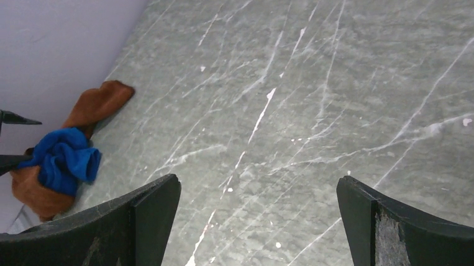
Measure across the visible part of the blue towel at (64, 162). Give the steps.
Physical size: about 12.2 cm
Endpoints: (40, 141), (86, 181)
Apparent size = sqrt((86 - 40)^2 + (181 - 141)^2) = 61 px
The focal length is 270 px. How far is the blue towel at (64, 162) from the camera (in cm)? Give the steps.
Depth = focal length * physical size / apparent size = 270 * 12.2 / 61 = 54.0 cm
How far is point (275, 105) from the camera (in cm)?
42.3
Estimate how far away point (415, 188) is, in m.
0.301
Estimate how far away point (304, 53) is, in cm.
43.0
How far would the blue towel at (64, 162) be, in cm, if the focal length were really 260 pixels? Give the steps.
Depth = focal length * physical size / apparent size = 260 * 12.2 / 61 = 52.0 cm
